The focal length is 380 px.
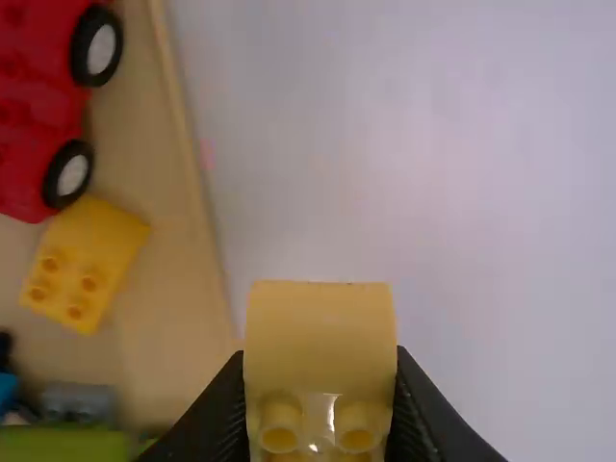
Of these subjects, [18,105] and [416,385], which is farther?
[18,105]

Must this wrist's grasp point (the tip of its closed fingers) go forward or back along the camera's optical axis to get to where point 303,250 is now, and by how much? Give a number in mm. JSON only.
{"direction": "forward", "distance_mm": 80}

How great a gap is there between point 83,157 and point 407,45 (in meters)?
0.133

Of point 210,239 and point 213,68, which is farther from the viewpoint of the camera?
point 210,239

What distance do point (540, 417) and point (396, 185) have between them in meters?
0.165

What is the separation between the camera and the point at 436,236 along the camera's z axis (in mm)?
172

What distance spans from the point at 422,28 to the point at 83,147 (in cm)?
13.7

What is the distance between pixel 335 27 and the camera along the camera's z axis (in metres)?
0.141

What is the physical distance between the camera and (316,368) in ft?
0.250

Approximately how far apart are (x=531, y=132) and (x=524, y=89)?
0.018 metres

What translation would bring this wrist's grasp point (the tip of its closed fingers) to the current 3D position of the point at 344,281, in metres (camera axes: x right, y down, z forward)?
(0.013, -0.012, 0.086)

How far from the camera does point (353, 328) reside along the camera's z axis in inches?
3.10

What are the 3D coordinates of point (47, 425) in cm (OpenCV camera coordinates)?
(-13.3, 9.5, 18.4)

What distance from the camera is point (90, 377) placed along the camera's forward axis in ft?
0.644

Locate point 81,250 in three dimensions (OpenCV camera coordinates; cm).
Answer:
(-9.5, 0.6, 15.0)

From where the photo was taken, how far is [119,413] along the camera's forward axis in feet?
0.666

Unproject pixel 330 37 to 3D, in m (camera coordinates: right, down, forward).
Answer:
(0.005, -0.075, 0.142)

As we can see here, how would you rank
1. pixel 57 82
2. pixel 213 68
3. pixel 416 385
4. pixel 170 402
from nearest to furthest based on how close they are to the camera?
pixel 416 385, pixel 57 82, pixel 213 68, pixel 170 402

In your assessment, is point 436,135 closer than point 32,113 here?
No

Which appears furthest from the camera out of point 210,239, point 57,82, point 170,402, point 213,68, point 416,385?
point 170,402

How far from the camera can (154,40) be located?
0.138 metres

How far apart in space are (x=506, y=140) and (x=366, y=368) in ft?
0.408

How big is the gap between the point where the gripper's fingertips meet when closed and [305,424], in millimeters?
18

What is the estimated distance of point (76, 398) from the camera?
0.189 meters

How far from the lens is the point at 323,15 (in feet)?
0.457

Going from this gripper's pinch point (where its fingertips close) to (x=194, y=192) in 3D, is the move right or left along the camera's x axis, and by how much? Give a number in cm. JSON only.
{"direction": "left", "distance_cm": 5.2}
